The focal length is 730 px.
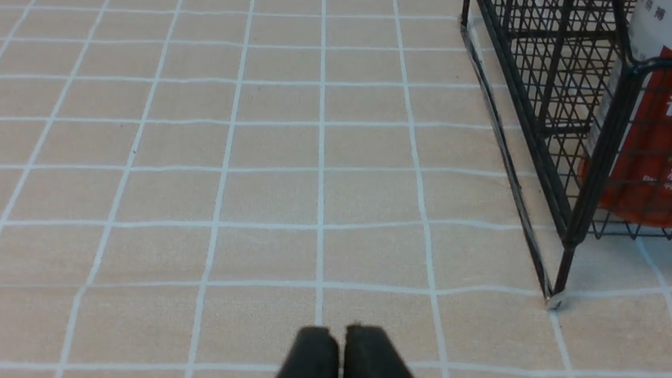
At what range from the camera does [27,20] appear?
0.47 meters

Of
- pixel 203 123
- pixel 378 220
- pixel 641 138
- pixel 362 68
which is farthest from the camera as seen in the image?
pixel 362 68

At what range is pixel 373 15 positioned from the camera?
0.48 m

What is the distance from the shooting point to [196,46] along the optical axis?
45.2cm

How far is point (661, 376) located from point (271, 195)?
18.3 centimetres

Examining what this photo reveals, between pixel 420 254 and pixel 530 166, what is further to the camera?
pixel 530 166

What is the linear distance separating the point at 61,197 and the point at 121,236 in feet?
0.14

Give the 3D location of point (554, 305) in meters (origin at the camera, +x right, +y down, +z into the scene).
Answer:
(0.090, 0.048, 0.304)

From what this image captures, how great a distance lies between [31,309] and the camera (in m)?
0.29

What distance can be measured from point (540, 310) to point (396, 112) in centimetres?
14.6

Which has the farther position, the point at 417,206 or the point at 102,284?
the point at 417,206

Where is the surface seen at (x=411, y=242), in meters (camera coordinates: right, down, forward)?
(0.034, 0.024, 0.330)

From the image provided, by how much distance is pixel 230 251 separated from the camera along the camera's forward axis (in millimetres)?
323

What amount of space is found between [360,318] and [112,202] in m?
0.13

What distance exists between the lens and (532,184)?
1.188 ft

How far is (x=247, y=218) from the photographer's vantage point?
0.34m

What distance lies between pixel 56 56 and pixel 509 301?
0.982 ft

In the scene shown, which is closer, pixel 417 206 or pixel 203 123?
pixel 417 206

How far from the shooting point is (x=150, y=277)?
0.31m

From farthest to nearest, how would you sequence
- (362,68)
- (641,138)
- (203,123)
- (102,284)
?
1. (362,68)
2. (203,123)
3. (102,284)
4. (641,138)

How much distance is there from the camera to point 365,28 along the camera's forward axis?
472 mm

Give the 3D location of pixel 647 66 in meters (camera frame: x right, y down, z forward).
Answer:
(0.093, -0.037, 0.223)
